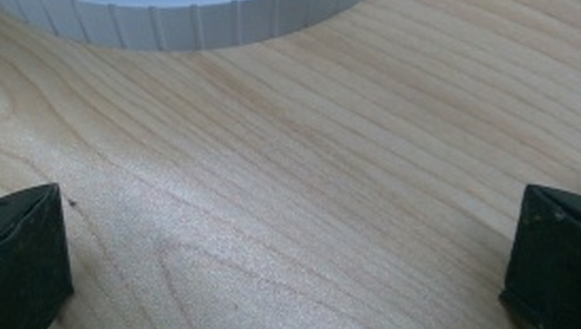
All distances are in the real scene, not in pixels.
1. How far off is point (60, 264) from point (251, 200)? A rough figure will do.
Somewhere around 0.04 m.
2. What's the depth to point (32, 13)? A rough figure will do.
Its depth is about 0.12 m.
3. Tell me the distance from the viewpoint to point (251, 200). A rough figure will do.
Point (251, 200) sits about 0.10 m away.
4. please estimate depth for point (346, 113)
A rough figure will do.
About 0.12 m from the camera.
5. How far does point (92, 81) lie from the point of view of this shot? A rough figure will do.
Around 0.12 m.
6. How far into the scene is point (109, 15), counting from the camera? A rough figure will do.
Depth: 0.11 m.
7. Work out how far point (60, 264) is from the camera's viewpoint. A rough figure will do.
0.08 m or so.
8. Roughly how far is point (32, 13) from point (346, 113) in the actual scene? A rough figure will do.
They're about 0.09 m apart.
